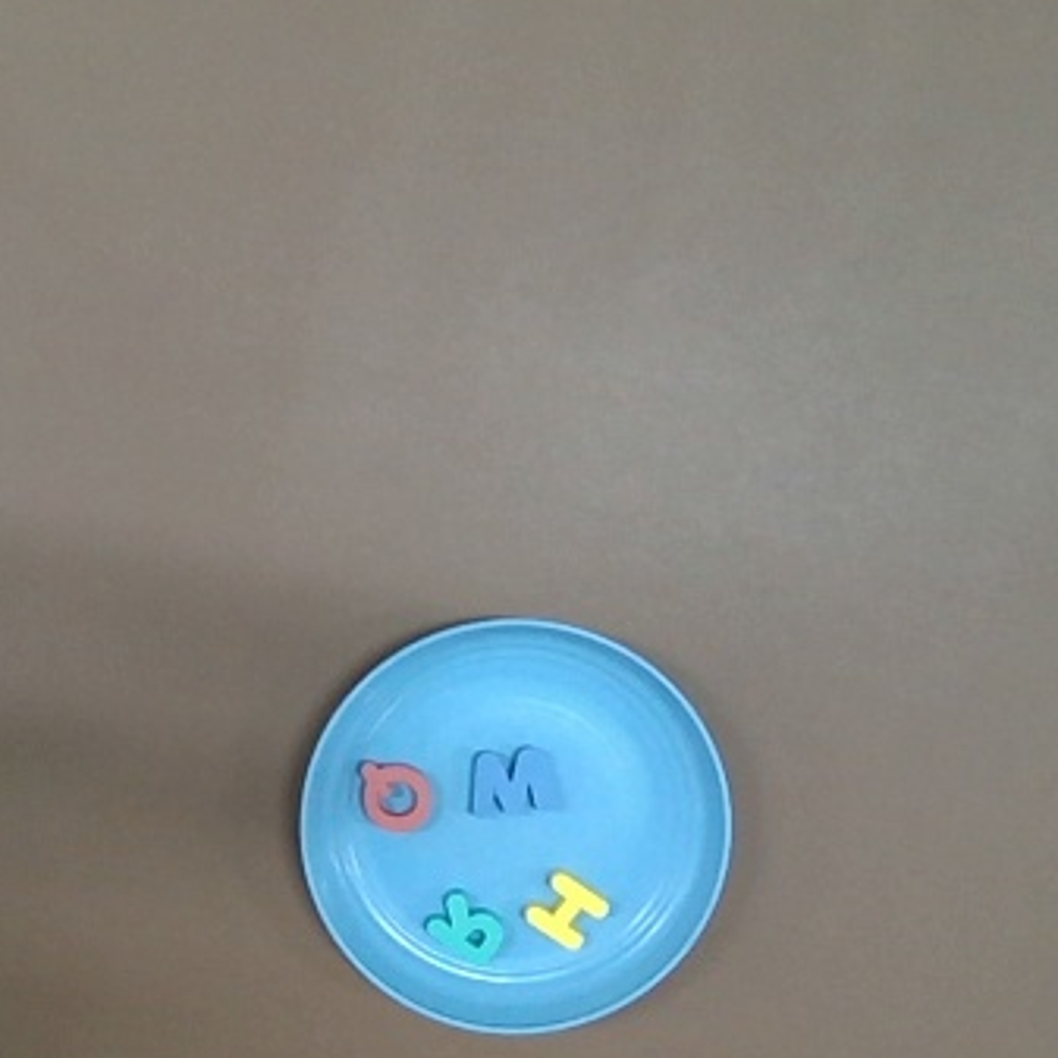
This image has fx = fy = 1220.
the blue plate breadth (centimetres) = 19.8
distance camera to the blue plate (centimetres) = 57.2
